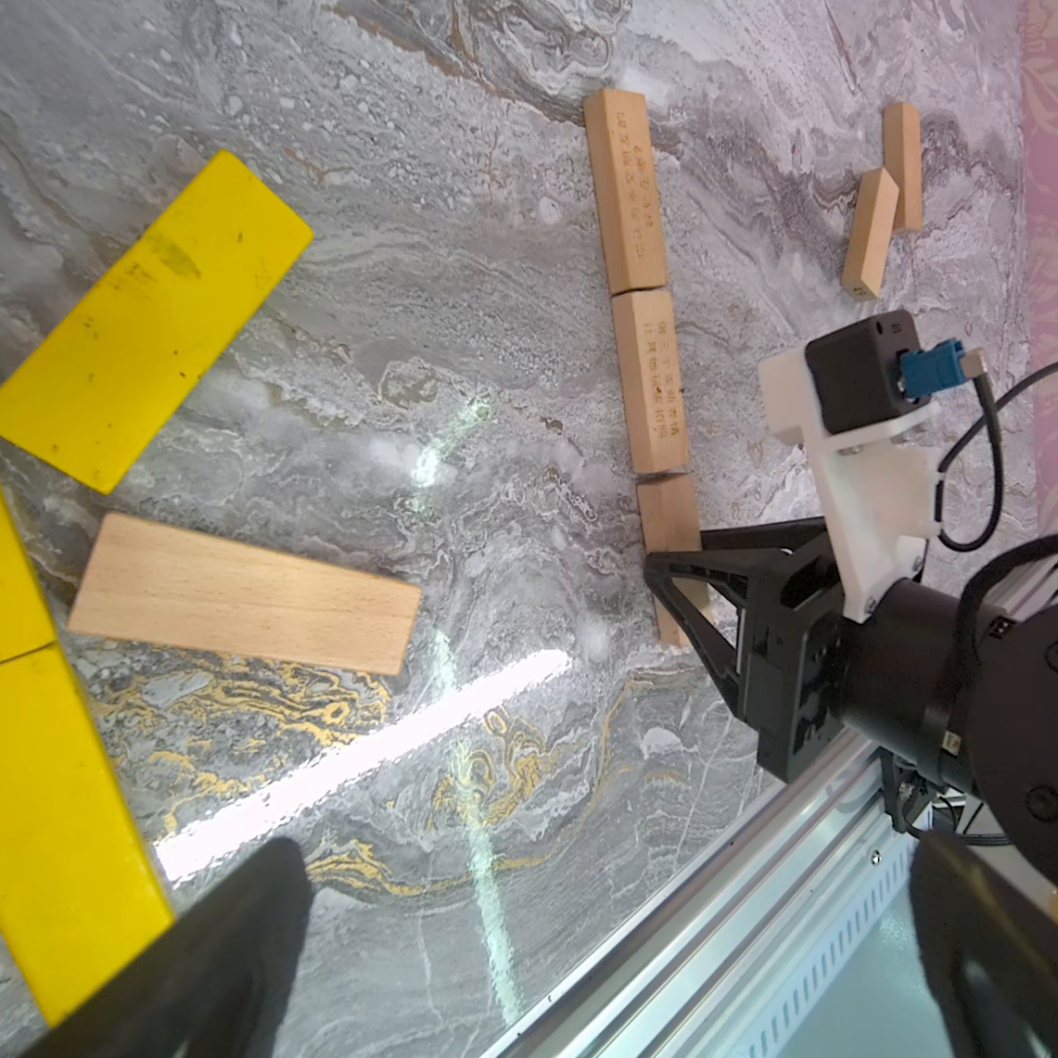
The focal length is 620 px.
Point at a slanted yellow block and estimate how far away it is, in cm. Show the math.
Location: (101, 385)
Opposite edges: (38, 457), (278, 197)
Apparent size = √((278 - 38)² + (457 - 197)²) = 354 px
Physical size ≈ 8.9 cm
Distance from the camera = focal length × physical size / apparent size = 620 × 8.9 / 354 = 15.6 cm
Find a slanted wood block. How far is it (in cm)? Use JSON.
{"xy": [639, 312], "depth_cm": 27.2}
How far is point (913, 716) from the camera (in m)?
0.20
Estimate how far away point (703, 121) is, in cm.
31.3
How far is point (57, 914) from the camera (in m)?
0.16
